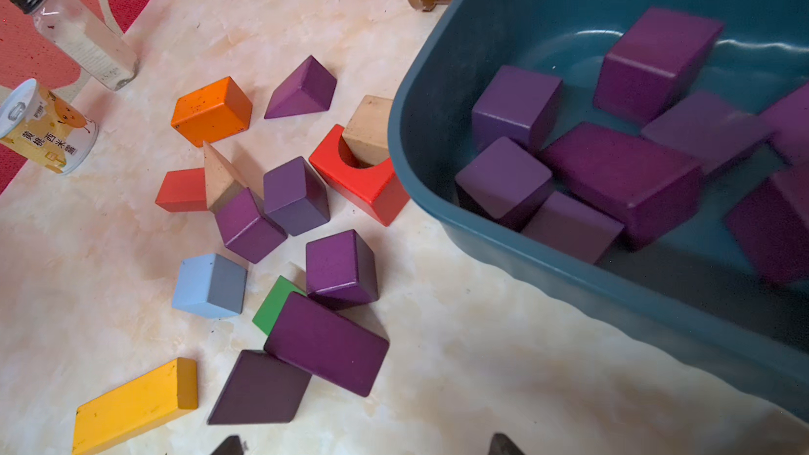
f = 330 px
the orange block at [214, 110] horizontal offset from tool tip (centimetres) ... left: 12.1
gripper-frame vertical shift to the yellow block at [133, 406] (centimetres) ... down: 7.6
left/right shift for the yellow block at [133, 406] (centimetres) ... left: 14.3
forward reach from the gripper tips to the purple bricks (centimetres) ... 6.5
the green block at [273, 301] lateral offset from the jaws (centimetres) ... left: 5.3
